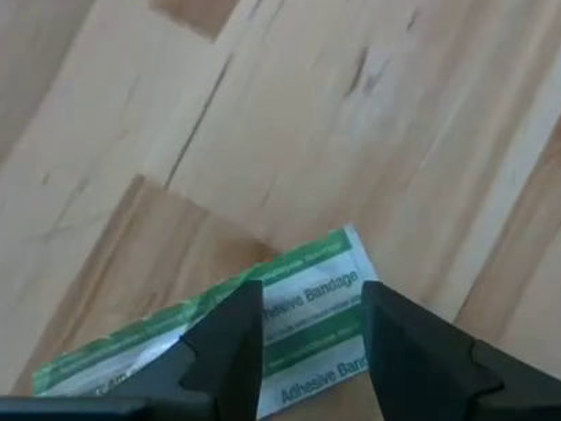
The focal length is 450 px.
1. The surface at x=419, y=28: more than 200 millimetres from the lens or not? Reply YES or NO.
NO
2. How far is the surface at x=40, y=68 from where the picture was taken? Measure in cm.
11.6 centimetres
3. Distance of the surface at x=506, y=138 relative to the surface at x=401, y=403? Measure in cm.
7.3 centimetres
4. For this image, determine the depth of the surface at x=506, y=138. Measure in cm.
11.4 centimetres
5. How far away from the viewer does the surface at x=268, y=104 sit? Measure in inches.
4.5 inches
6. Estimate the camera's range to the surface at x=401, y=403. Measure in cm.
7.9 centimetres
